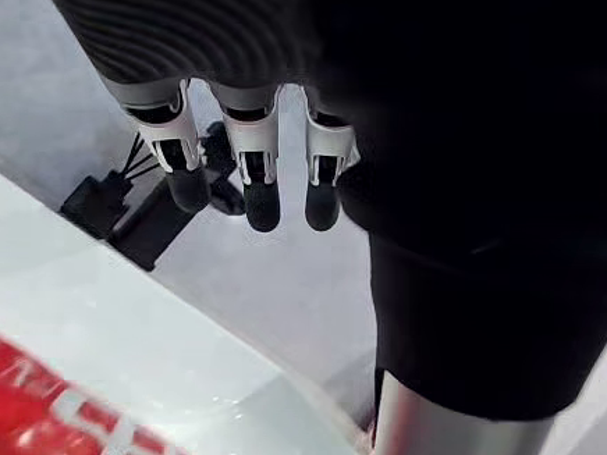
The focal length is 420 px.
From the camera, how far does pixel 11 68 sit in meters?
0.415

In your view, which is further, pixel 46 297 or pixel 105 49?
pixel 46 297

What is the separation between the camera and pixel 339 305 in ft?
2.107

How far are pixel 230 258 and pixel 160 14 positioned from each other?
1.618ft

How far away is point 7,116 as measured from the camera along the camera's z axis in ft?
1.381

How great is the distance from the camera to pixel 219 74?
0.079 meters

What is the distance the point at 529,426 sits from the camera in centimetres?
5.4

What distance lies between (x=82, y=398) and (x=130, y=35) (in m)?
0.061

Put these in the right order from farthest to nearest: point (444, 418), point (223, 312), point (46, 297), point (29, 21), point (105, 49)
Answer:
point (223, 312), point (29, 21), point (46, 297), point (105, 49), point (444, 418)

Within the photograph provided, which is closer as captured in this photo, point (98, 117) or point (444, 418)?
point (444, 418)

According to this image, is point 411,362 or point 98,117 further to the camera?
point 98,117

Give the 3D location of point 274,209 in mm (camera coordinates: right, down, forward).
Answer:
(-13, -8, 199)

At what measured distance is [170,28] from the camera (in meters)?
0.070

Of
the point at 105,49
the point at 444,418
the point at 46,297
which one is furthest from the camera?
the point at 46,297

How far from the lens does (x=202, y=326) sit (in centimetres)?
42.4

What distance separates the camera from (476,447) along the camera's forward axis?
0.057 metres

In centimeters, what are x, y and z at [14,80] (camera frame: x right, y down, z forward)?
(-25.5, -12.8, 41.8)

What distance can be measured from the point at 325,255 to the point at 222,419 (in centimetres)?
28.4

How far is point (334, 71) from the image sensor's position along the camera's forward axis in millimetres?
54

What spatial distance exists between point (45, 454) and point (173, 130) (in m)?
0.098

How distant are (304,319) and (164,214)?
0.891 ft

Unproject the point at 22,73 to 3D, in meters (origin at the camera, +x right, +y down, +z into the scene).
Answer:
(-0.249, -0.135, 0.420)
